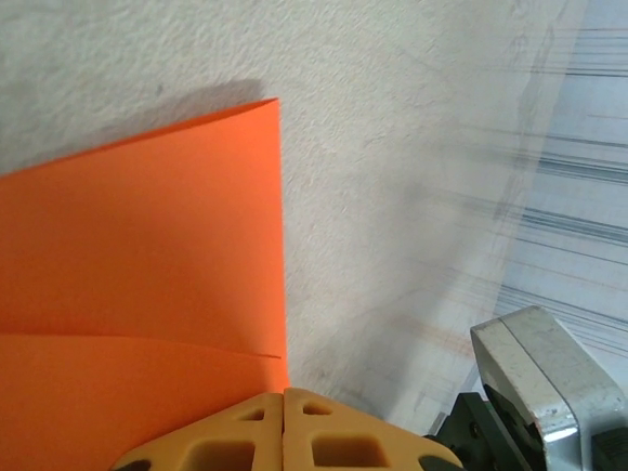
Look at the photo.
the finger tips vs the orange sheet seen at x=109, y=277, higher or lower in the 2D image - Lower.
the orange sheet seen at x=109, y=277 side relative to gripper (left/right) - Left.
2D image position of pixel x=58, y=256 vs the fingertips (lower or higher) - Higher.
